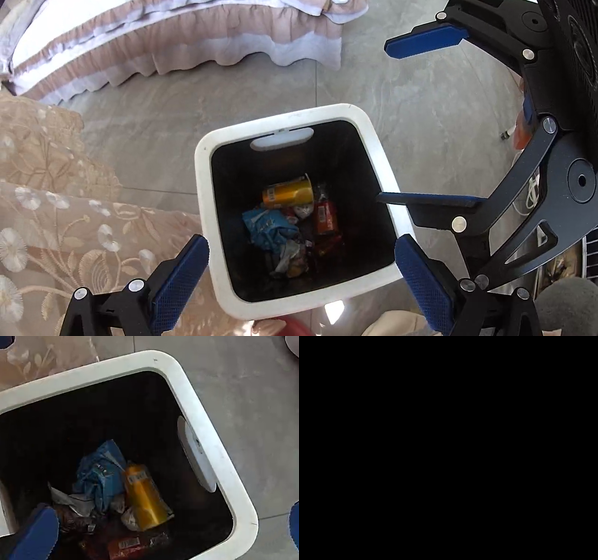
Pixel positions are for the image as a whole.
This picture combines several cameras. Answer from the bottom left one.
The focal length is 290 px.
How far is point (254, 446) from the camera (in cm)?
59.7
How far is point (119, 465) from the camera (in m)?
0.407
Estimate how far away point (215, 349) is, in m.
0.697
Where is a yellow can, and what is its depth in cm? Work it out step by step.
Pixel: (144, 497)
Opposite edges: (133, 463), (157, 526)
Span in pixels = sqrt((157 - 133)^2 + (526 - 463)^2) = 67 px
Physical span ≈ 9.6 cm
Depth = focal length * physical span / span in pixels = 290 * 9.6 / 67 = 41.6 cm
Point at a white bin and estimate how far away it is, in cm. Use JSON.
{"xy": [218, 449], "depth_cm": 24.6}
